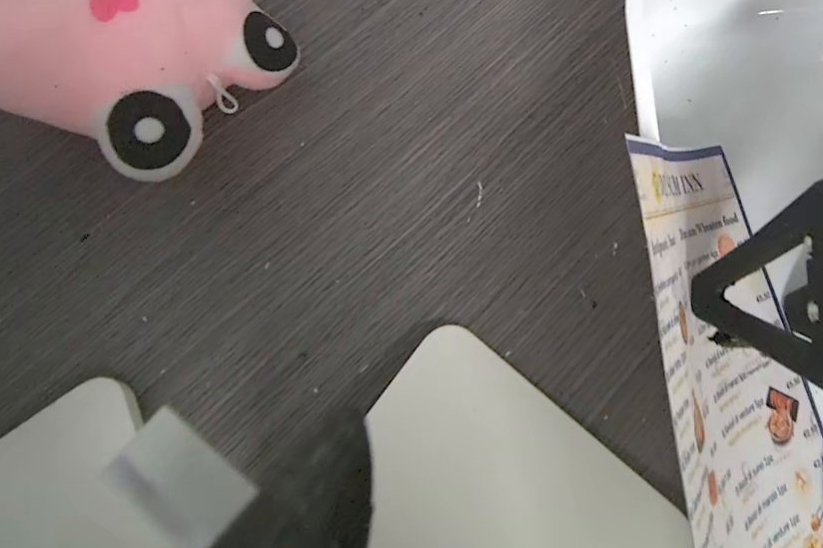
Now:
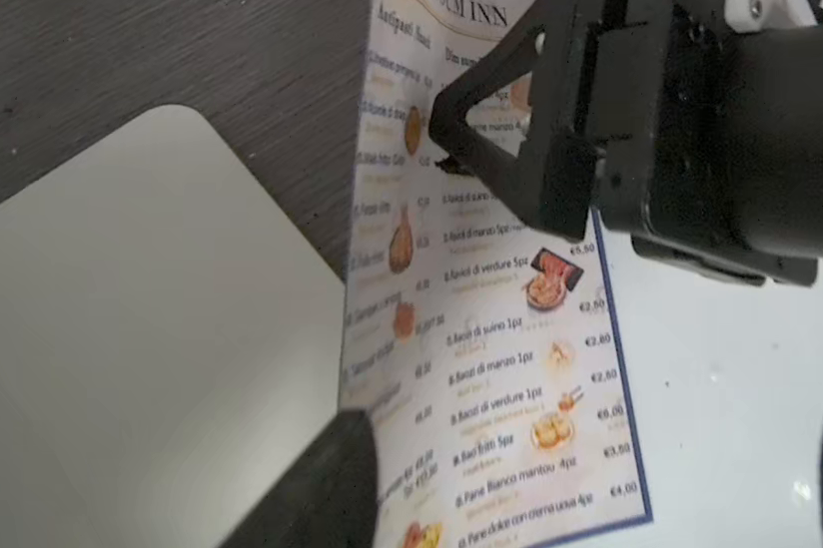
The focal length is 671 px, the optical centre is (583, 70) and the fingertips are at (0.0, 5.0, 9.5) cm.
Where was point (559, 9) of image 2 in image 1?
[822, 219]
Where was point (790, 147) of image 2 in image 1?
out of view
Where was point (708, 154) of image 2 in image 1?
out of view
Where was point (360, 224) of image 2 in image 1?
[678, 427]
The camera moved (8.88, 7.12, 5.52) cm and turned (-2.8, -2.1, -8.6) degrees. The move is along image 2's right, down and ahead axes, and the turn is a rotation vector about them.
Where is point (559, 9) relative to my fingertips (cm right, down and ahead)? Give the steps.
Same point in image 1: (822, 219)
Lens distortion: small
Corrected for the turn = (822, 219) rotated by (2.8, 2.1, 8.6) degrees = (824, 223)
Disparity in x = 824 - 559 = 265 px
Pixels from centre = 824 - 583 = 241 px
Depth = (focal length * move right - pixels from centre * move ahead) / disparity = (671 * 8.88 - 241 * 5.52) / 265 = (5958.48 - 1330.32) / 265 = 4628.16 / 265 = 17.5 cm
Right of the camera = (x - centre x) * depth / focal length = (559 - 583) * 17.5 / 671 = -0.6 cm
Down from the camera = (y - centre y) * depth / focal length = (9 - 70) * 17.5 / 671 = -1.6 cm
Offset = (right, down, depth) - fingertips = (-0.6, -1.6, 17.5) - (0.0, 5.0, 9.5) = (-0.6, -6.6, 8.0) cm
Between the fingers? no
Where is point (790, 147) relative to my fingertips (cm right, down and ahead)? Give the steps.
Same point in image 1: out of view, so can't triangulate
Depth by eye ~ 15.2 cm
Right of the camera = (x - centre x) * depth / focal length = (790 - 583) * 15.2 / 671 = 4.7 cm
Down from the camera = (y - centre y) * depth / focal length = (147 - 70) * 15.2 / 671 = 1.7 cm
Offset = (right, down, depth) - fingertips = (4.7, 1.7, 15.2) - (0.0, 5.0, 9.5) = (4.7, -3.3, 5.7) cm
Between the fingers? no
